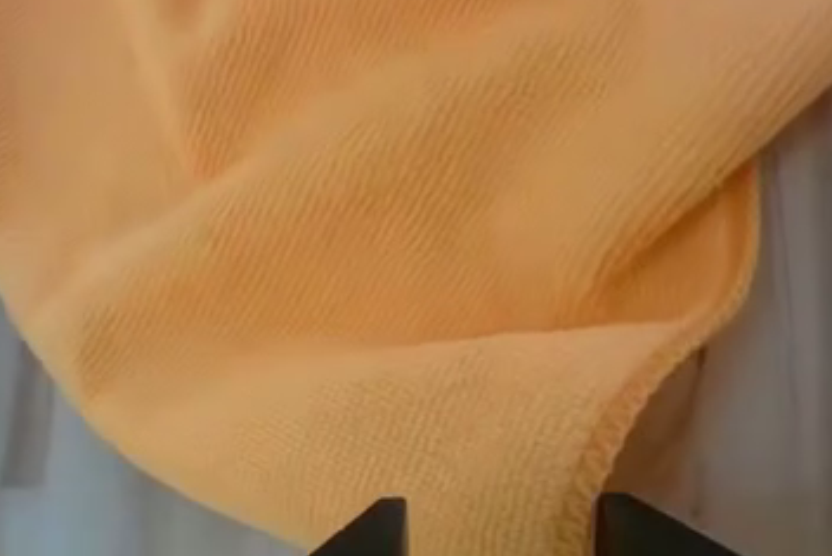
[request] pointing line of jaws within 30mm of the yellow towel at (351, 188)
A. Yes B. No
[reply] B.
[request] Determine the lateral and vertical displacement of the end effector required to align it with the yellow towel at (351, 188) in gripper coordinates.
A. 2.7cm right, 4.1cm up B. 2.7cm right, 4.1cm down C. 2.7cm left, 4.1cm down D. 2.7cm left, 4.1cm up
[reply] D.
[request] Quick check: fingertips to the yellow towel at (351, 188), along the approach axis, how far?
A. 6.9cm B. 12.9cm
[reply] A.
